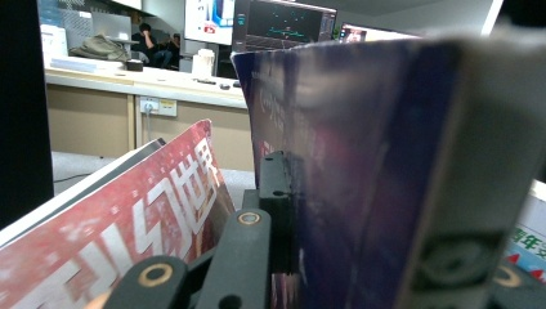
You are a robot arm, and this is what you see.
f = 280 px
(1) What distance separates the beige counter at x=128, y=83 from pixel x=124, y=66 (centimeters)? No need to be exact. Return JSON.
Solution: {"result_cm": 31}
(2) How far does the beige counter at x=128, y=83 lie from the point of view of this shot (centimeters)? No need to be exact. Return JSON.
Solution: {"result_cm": 130}
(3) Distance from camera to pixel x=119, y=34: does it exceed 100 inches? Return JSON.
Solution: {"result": true}
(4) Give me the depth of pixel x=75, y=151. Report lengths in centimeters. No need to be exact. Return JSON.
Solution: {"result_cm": 140}
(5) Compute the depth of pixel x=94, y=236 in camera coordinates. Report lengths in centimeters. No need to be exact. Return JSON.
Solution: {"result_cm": 9}
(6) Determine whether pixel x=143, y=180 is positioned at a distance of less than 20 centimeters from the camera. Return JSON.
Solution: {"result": true}
